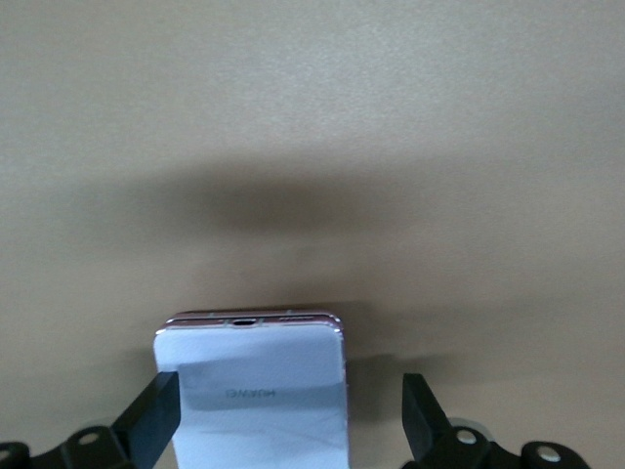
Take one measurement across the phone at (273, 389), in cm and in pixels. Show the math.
Physical size ≈ 6.3 cm
Endpoints: (181, 390), (346, 389)
Size in the image = √((346 − 181)² + (390 − 389)²) = 165 px
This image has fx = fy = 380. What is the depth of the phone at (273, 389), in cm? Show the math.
Depth = focal length × physical size / size in the image = 380 × 6.3 / 165 = 14.5 cm
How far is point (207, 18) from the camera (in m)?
0.12
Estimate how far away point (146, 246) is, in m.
0.15
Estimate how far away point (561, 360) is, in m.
0.16
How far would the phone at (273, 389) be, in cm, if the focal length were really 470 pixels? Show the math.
Depth = focal length × physical size / size in the image = 470 × 6.3 / 165 = 17.9 cm
